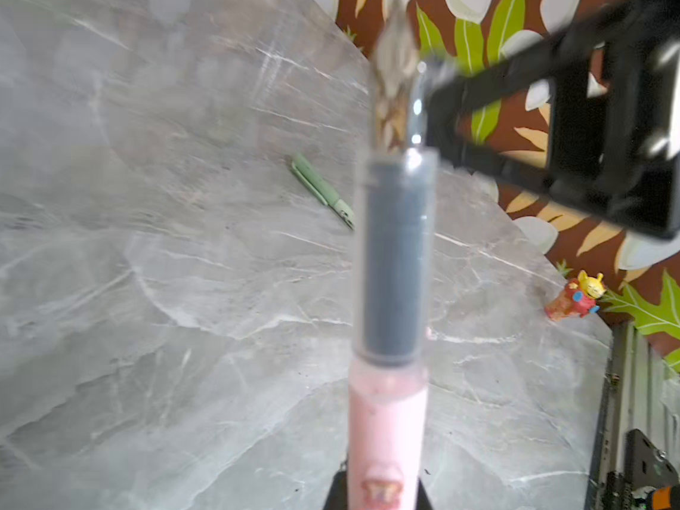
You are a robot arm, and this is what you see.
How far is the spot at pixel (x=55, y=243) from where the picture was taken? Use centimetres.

25.7 centimetres.

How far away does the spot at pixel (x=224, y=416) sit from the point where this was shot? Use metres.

0.245 metres.

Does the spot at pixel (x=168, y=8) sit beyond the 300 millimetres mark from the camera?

Yep.

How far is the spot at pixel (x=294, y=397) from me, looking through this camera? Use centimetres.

27.1 centimetres.

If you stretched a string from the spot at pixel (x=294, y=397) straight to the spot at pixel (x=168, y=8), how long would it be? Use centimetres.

39.9 centimetres.

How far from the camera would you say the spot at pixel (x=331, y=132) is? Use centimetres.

46.6 centimetres.

